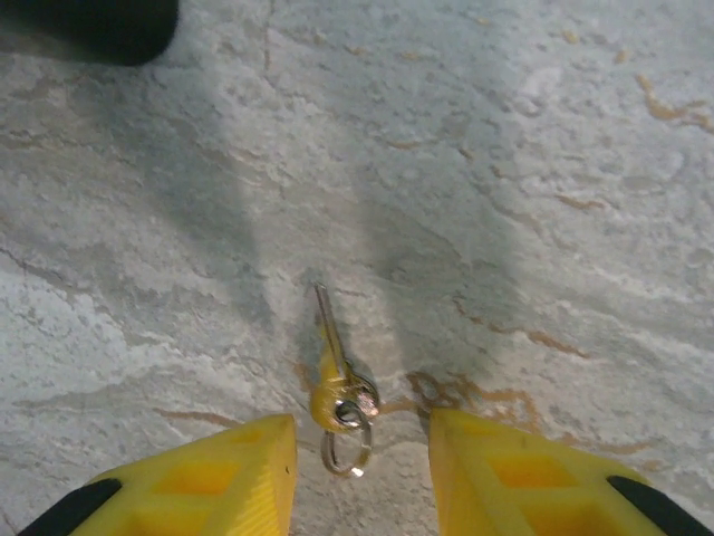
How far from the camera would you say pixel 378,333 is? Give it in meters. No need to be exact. ~0.09 meters.
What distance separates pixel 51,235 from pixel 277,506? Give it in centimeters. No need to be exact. ~9 centimeters.
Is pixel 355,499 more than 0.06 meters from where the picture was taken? Yes.
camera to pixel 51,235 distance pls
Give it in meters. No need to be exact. ~0.11 meters.
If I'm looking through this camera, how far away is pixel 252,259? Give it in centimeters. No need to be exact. ~10 centimeters.
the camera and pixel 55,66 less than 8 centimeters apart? No.
